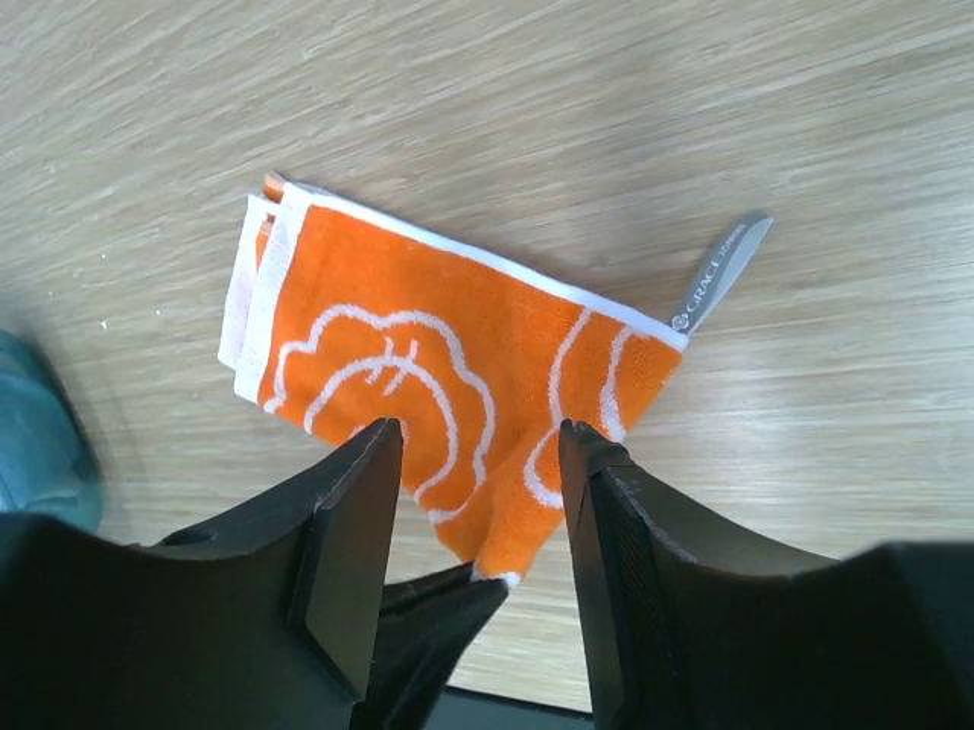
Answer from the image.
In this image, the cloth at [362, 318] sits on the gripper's left.
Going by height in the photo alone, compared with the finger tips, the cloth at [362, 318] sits higher.
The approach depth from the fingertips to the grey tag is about 102 mm.
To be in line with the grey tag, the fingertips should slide 97 mm right.
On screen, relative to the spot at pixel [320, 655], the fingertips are higher.
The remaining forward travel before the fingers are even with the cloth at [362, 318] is 136 mm.
